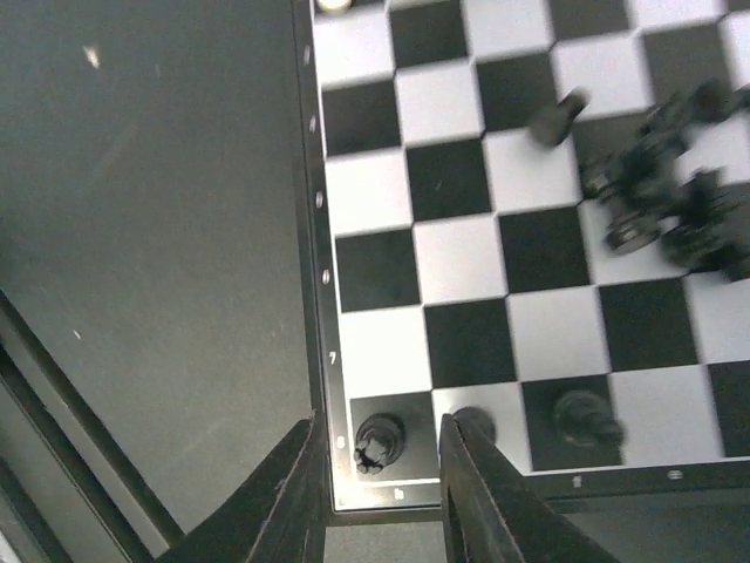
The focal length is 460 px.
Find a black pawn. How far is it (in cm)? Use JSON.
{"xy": [551, 123], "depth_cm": 16.7}
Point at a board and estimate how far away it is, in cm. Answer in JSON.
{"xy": [472, 286], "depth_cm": 17.2}
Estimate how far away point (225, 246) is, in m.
0.204
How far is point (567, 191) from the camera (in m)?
0.172
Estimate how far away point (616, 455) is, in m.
0.158
